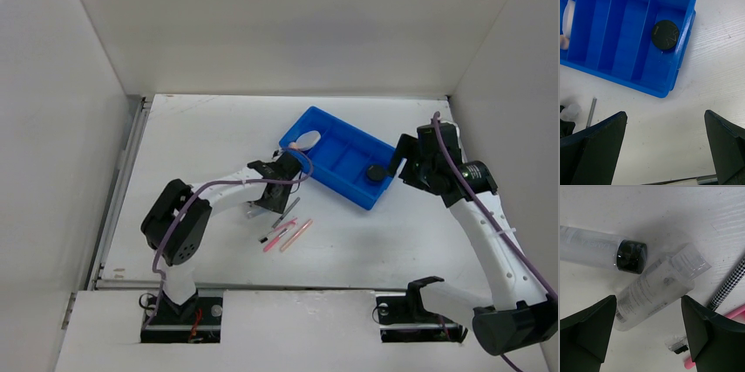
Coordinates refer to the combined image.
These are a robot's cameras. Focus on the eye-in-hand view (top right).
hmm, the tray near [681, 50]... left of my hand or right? right
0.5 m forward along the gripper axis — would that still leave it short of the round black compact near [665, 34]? nope
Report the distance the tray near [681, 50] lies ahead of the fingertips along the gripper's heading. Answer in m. 0.153
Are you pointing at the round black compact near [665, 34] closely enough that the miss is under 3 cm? nope
